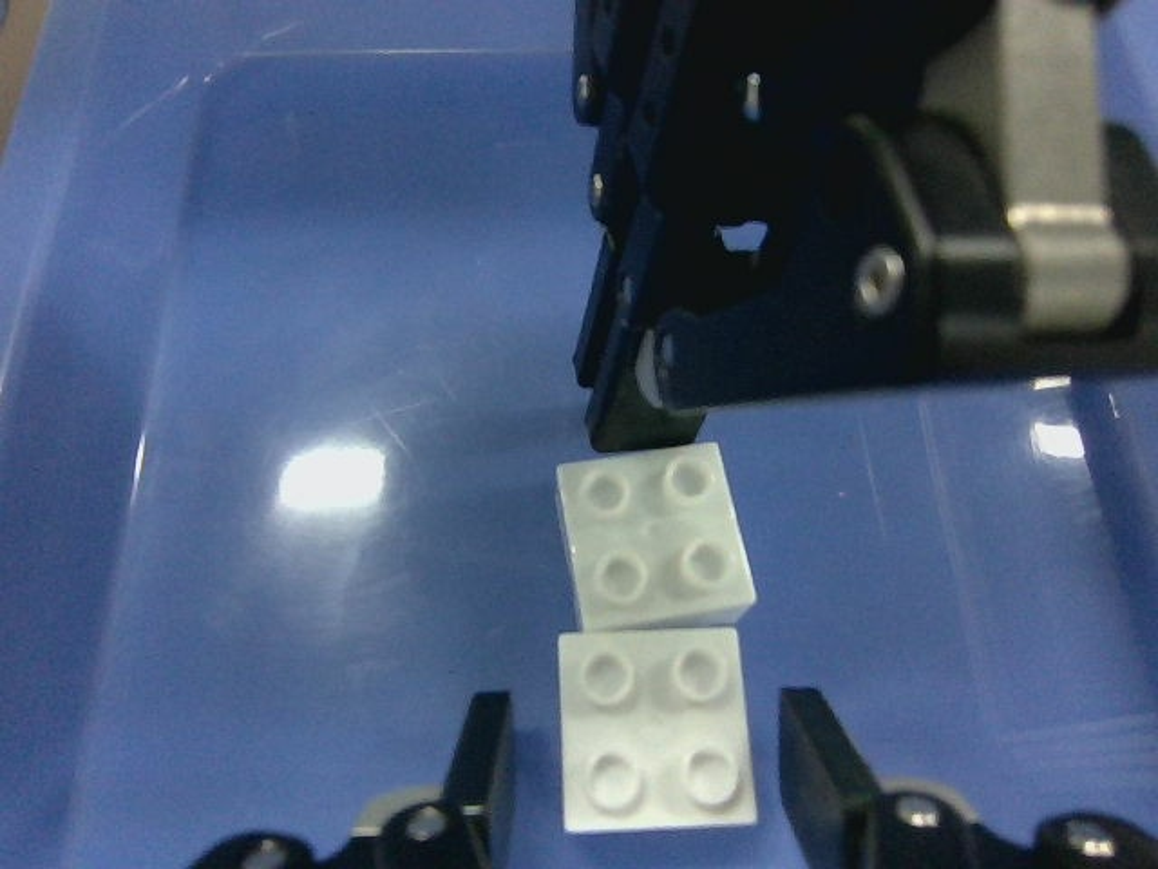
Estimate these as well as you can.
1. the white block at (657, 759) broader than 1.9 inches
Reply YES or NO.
NO
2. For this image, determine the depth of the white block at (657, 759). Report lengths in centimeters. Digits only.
14.0
